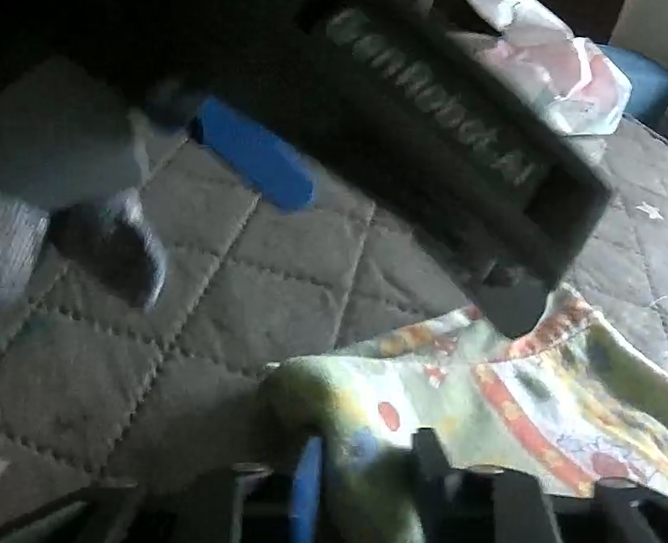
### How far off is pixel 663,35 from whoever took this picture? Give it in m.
1.672 metres.

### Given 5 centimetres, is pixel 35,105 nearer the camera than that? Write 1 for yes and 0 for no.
0

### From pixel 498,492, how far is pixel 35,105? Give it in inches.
3.9 inches.

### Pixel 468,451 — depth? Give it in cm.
17.5 centimetres.

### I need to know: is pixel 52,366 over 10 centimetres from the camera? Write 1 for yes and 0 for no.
1

